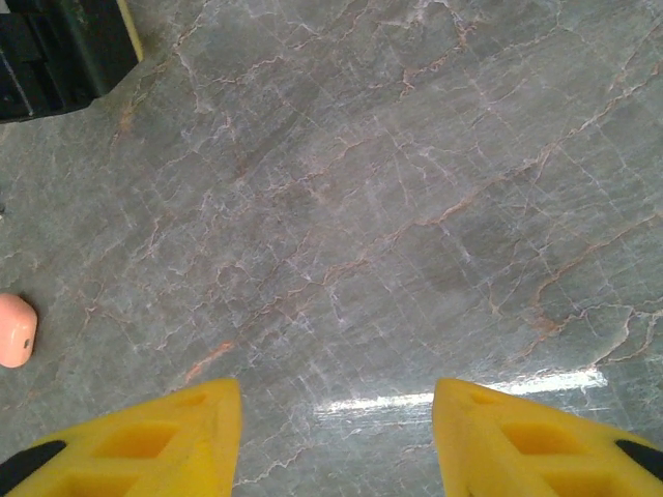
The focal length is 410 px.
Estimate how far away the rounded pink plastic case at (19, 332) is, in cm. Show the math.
Actual span ≈ 6.1 cm
Edge pixels: (19, 295), (19, 367)
Apparent span = 367 − 295 = 72 px
Depth = focal length × actual span ÷ apparent span = 410 × 6.1 ÷ 72 = 34.7 cm
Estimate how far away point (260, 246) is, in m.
0.247
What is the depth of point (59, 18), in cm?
18.9
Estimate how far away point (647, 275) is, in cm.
17.3
